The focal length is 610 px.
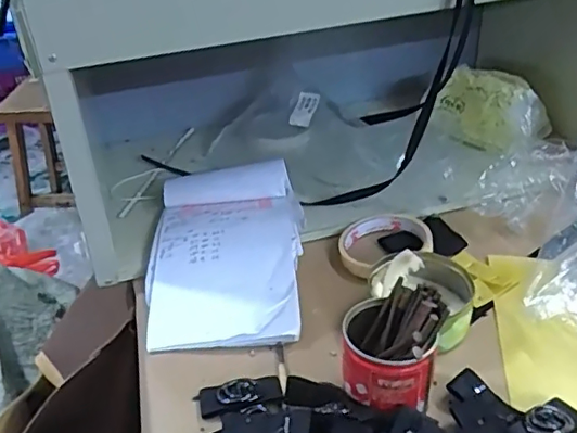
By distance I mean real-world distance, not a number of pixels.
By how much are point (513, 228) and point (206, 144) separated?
397 mm

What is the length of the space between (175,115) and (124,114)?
0.239ft

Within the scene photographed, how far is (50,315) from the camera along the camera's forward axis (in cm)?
96.6

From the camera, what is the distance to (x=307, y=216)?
0.664 metres

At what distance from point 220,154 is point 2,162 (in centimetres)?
213.6

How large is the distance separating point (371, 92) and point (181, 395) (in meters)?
0.619

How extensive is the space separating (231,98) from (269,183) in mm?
260

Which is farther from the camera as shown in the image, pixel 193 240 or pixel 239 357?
pixel 193 240

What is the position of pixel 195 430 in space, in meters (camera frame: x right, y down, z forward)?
(-0.067, 0.155, 0.439)

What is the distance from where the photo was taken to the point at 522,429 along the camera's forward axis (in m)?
0.421

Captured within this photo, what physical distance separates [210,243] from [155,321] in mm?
101

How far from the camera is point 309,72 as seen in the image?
0.866 m

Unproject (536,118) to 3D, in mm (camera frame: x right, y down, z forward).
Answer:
(292, -115, 731)

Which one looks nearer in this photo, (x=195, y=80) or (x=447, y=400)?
(x=447, y=400)

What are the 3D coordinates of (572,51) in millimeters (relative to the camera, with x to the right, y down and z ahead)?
(344, -200, 756)

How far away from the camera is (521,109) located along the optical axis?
72.9 centimetres

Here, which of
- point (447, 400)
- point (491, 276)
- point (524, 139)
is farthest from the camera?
point (524, 139)

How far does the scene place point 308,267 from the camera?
58.4cm

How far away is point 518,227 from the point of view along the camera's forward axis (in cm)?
62.5

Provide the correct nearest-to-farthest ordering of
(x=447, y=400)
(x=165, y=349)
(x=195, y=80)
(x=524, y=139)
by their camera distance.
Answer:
(x=447, y=400) → (x=165, y=349) → (x=524, y=139) → (x=195, y=80)

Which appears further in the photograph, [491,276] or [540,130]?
[540,130]

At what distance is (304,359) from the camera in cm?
49.9

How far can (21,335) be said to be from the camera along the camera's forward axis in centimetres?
93.3
